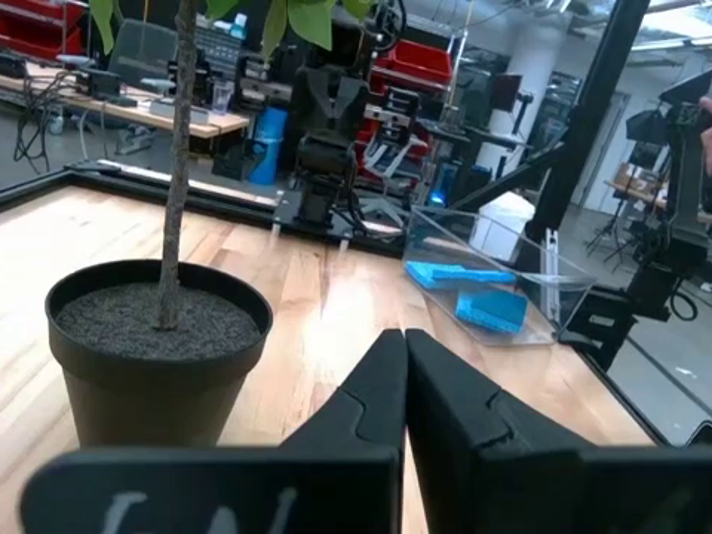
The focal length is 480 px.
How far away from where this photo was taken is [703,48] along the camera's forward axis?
15.354ft

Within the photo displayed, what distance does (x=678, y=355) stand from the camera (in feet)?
9.943

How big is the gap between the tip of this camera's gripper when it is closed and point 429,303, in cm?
53.8

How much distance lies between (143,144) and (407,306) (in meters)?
3.104

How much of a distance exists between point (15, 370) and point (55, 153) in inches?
127.14

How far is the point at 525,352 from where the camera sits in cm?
57.6

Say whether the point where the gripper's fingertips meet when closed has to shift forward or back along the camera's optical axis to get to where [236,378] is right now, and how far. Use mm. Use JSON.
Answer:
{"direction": "forward", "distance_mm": 149}

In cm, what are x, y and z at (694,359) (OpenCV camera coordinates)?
(217.6, 59.5, 301.7)

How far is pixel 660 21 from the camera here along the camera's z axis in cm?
481.8

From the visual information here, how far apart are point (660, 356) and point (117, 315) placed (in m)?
3.396

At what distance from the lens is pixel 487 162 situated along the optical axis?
149.55 inches

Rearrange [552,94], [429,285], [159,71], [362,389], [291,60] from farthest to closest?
[552,94] → [159,71] → [429,285] → [291,60] → [362,389]

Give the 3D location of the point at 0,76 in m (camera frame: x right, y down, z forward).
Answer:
(-1.319, -0.708, 1.789)

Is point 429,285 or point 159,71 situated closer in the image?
point 429,285

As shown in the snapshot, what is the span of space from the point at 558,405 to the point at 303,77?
410mm

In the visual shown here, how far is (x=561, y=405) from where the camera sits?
0.477 m

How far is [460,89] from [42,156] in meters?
3.335

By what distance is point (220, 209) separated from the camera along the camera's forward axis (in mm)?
749

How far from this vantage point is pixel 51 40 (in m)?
4.104

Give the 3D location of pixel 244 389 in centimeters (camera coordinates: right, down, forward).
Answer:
(-8.9, 9.7, 38.0)

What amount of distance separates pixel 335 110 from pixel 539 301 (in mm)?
345

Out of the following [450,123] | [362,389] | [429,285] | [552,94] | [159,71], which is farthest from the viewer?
[552,94]

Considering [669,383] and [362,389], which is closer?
[362,389]

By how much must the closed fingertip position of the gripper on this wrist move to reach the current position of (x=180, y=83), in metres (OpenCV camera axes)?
(-0.098, -0.111, 0.129)

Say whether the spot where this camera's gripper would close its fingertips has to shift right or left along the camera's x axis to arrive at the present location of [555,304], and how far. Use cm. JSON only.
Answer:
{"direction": "right", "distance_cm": 23.5}

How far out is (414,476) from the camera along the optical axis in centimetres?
33.5

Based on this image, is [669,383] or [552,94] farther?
[552,94]
